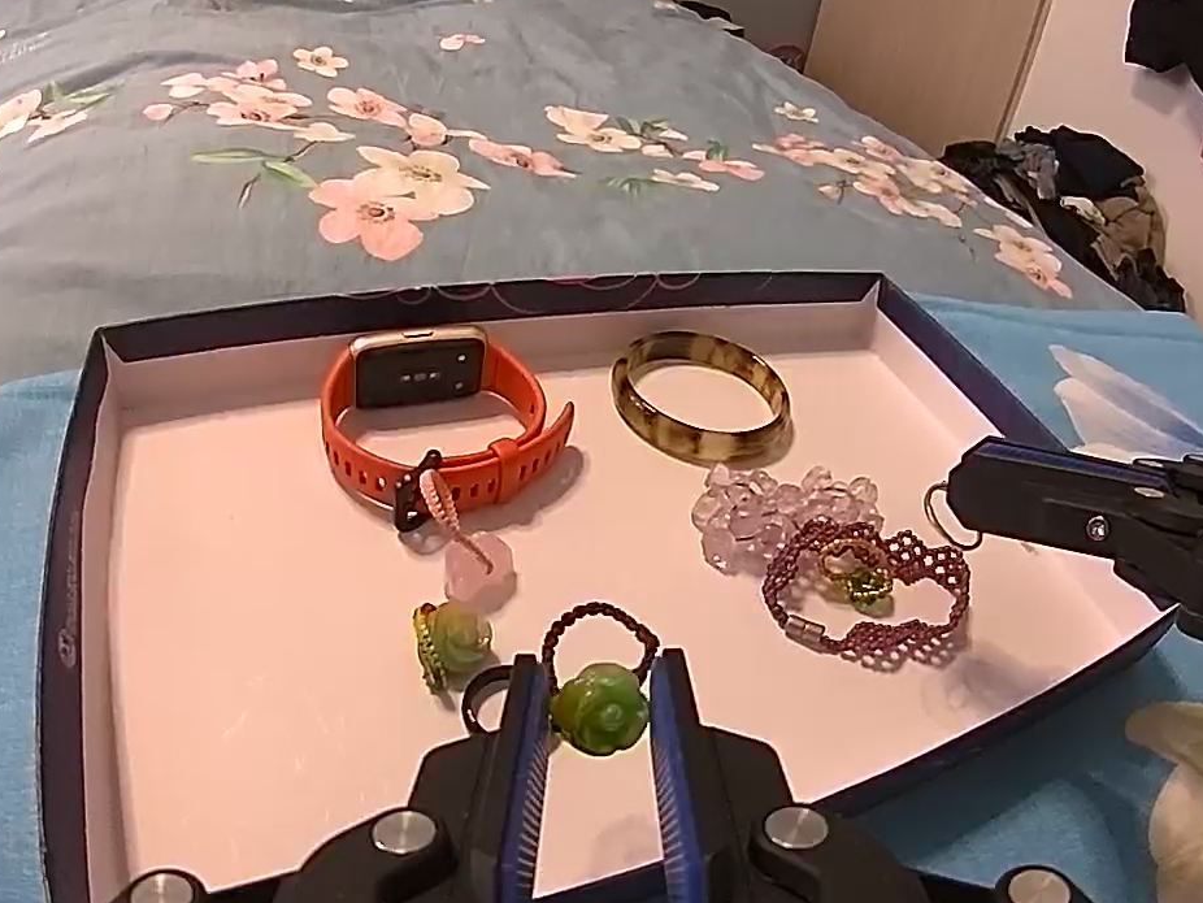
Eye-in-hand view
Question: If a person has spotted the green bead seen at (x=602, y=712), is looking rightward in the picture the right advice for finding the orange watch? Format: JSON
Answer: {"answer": "no"}

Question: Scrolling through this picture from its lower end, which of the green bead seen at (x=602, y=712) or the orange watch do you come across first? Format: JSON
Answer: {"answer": "the green bead"}

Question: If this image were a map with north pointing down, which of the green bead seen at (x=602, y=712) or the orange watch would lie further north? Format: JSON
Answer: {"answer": "the green bead"}

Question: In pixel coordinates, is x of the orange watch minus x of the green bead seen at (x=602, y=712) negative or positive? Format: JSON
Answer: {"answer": "negative"}

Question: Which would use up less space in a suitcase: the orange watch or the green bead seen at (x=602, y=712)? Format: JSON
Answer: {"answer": "the green bead"}

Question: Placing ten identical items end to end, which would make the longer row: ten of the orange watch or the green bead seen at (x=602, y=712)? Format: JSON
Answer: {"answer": "the orange watch"}

